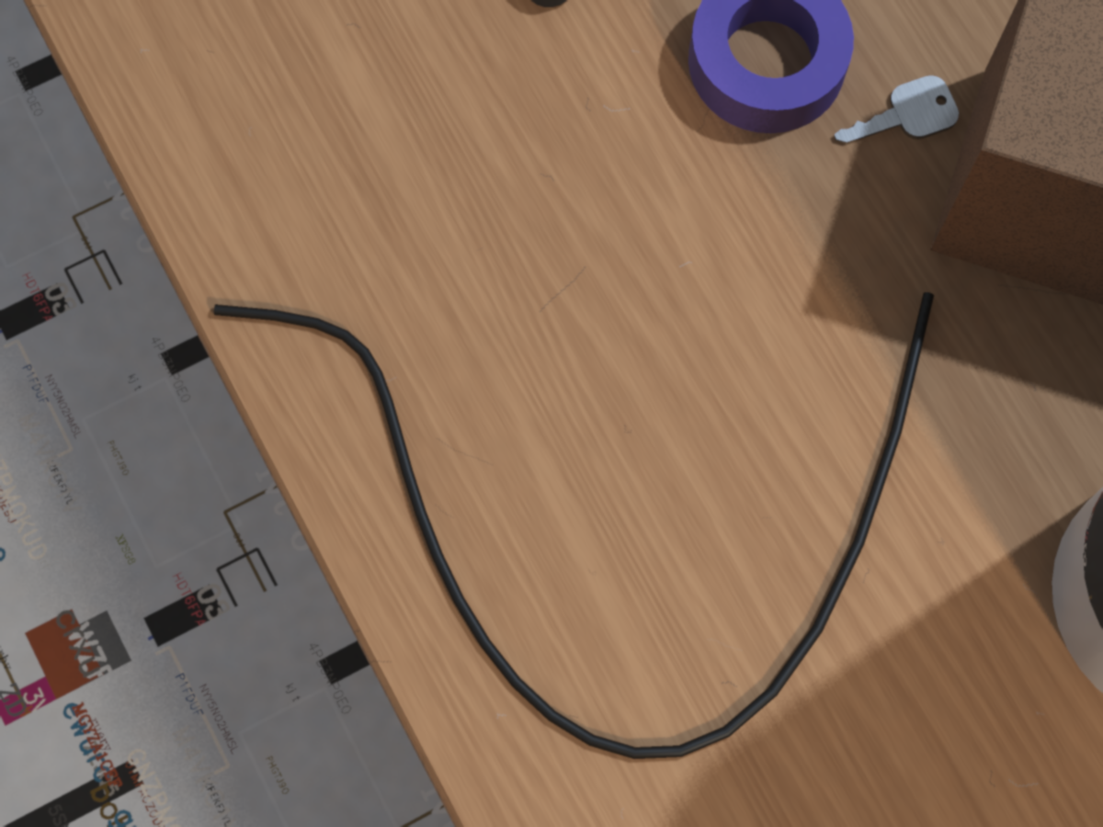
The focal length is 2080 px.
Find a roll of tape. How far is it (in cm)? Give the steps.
Location: (762, 94)
Endpoints: (689, 66), (847, 66)
Apparent size = 847 - 689 = 158 px
True size ≈ 5.5 cm
Depth = focal length * true size / apparent size = 2080 * 5.5 / 158 = 72.4 cm
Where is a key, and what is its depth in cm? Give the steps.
Location: (910, 112)
Endpoints: (834, 137), (951, 98)
Apparent size = sqrt((951 - 834)^2 + (137 - 98)^2) = 123 px
True size ≈ 4.5 cm
Depth = focal length * true size / apparent size = 2080 * 4.5 / 123 = 76.1 cm
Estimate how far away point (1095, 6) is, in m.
0.66
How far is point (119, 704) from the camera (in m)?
1.30
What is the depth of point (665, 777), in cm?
66.9
